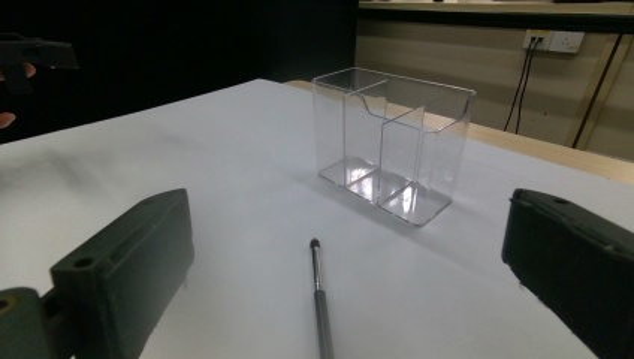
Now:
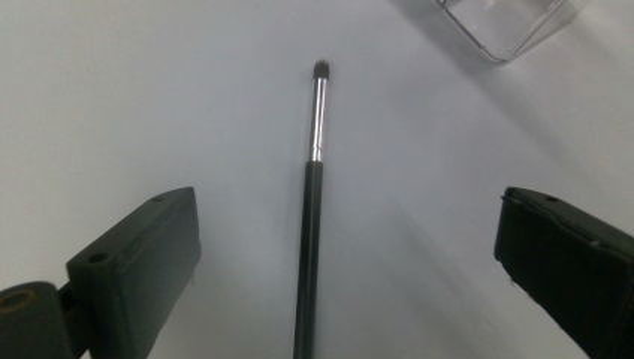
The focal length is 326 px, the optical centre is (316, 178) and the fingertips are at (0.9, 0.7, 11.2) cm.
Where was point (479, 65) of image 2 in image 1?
[407, 229]
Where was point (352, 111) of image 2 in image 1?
[338, 262]
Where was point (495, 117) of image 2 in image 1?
[427, 253]
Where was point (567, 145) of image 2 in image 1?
[476, 261]
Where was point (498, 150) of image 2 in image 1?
[435, 270]
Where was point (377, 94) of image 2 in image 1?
[352, 252]
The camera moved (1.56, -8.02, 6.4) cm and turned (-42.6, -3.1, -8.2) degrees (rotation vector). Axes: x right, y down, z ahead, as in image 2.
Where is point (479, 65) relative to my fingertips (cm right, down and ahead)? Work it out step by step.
Same point in image 1: (407, 229)
Lens distortion: small
Without the rotation = (407, 229) rotated by (42.6, 3.1, 8.2) degrees = (455, -22)
Shift in y = -22 − 65 = -87 px
Pixels from centre = -22 − 178 = -200 px
Depth = (focal length × move down − pixels from centre × move ahead) ÷ shift = (326 × (-8.02) − (-200) × 6.4) ÷ (-87) = (-2614.52 − (-1280)) ÷ (-87) = -1334.52 ÷ (-87) = 15.3 cm
Right of the camera = (x − centre x) × depth ÷ focal length = (479 − 316) × 15.3 ÷ 326 = 7.7 cm
Down from the camera = (y − centre y) × depth ÷ focal length = (65 − 178) × 15.3 ÷ 326 = -5.3 cm
Offset = (right, down, depth) − fingertips = (7.7, -5.3, 15.3) − (0.9, 0.7, 11.2) = (6.8, -6.0, 4.1) cm
Is that point where the fingertips would close? no
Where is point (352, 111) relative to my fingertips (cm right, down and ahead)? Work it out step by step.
Same point in image 1: (338, 262)
Lens distortion: small
Without the rotation = (338, 262) rotated by (42.6, 3.1, 8.2) degrees = (365, 9)
Shift in y = 9 − 111 = -102 px
Pixels from centre = 9 − 178 = -169 px
Depth = (focal length × move down − pixels from centre × move ahead) ÷ shift = (326 × (-8.02) − (-169) × 6.4) ÷ (-102) = (-2614.52 − (-1081.6)) ÷ (-102) = -1532.92 ÷ (-102) = 15.0 cm
Right of the camera = (x − centre x) × depth ÷ focal length = (352 − 316) × 15.0 ÷ 326 = 1.7 cm
Down from the camera = (y − centre y) × depth ÷ focal length = (111 − 178) × 15.0 ÷ 326 = -3.1 cm
Offset = (right, down, depth) − fingertips = (1.7, -3.1, 15.0) − (0.9, 0.7, 11.2) = (0.8, -3.8, 3.8) cm
Is that point where the fingertips would close? no
